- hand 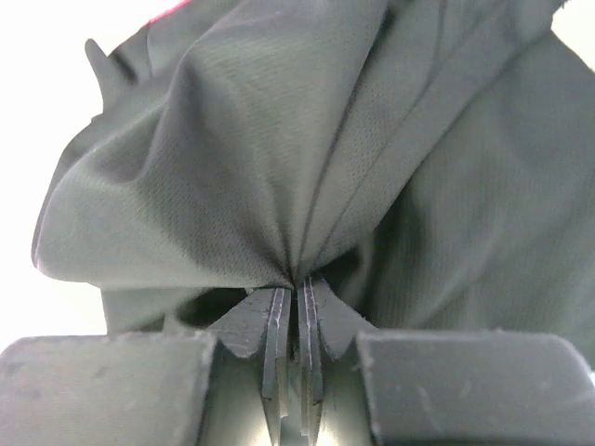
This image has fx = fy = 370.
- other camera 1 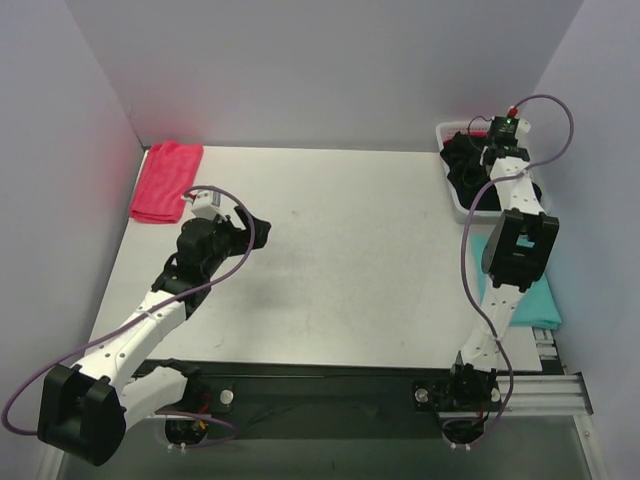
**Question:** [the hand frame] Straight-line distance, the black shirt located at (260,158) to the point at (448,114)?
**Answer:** about 8.2 cm

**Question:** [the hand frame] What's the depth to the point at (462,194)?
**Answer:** about 16.0 cm

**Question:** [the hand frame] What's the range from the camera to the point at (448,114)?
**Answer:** about 15.5 cm

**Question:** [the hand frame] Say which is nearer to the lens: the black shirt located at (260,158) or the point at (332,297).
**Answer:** the point at (332,297)

